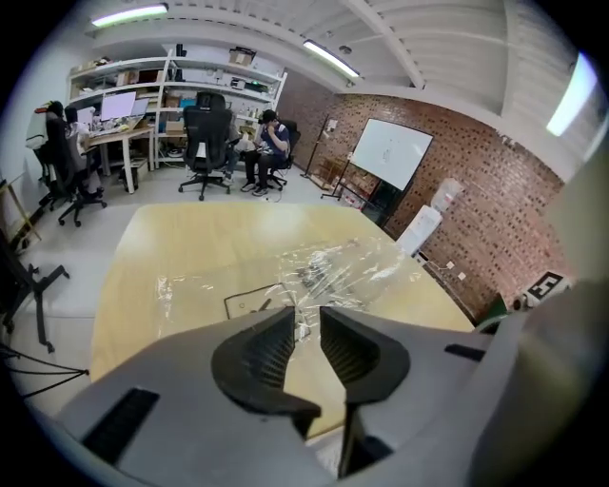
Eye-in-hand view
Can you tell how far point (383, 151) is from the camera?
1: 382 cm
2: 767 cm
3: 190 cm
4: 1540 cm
3
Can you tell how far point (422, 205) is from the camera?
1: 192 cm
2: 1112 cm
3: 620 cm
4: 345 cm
1
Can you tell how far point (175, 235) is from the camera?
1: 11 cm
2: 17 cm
2
